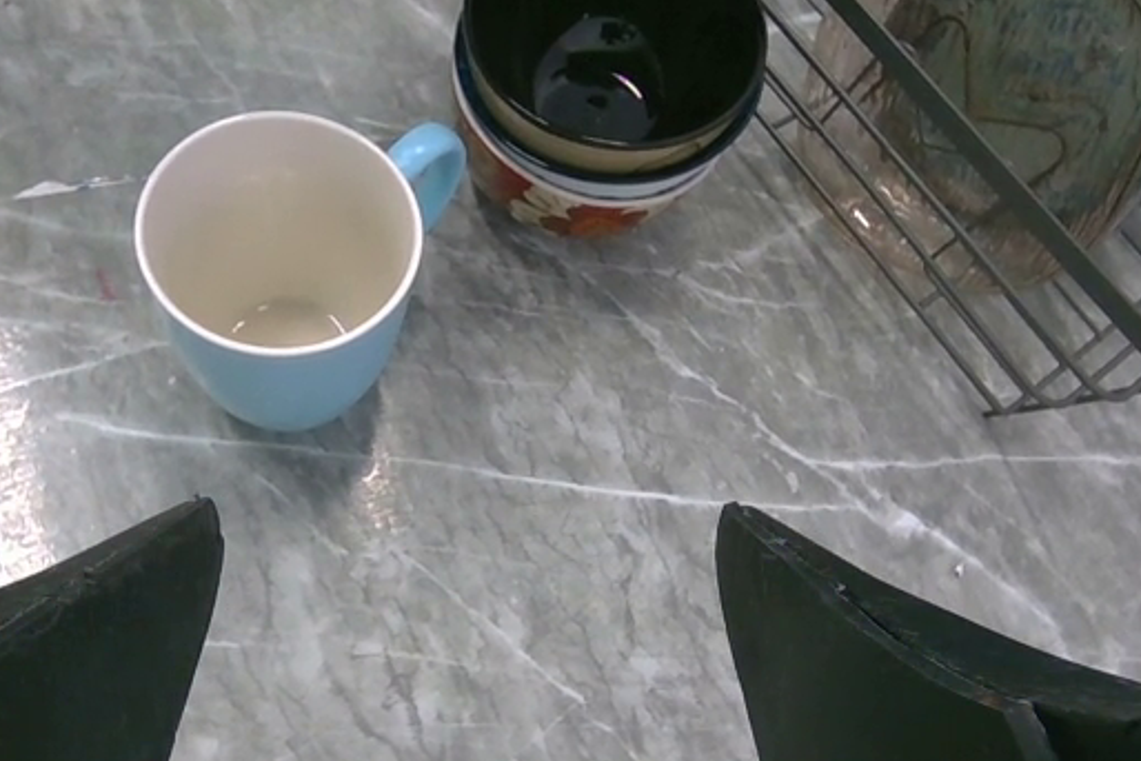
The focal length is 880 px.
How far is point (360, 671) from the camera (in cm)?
31.8
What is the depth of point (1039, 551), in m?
0.39
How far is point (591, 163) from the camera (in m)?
0.31
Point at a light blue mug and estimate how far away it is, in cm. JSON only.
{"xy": [283, 227], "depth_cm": 30.7}
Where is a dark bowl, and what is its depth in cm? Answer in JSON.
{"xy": [618, 72], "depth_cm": 36.5}
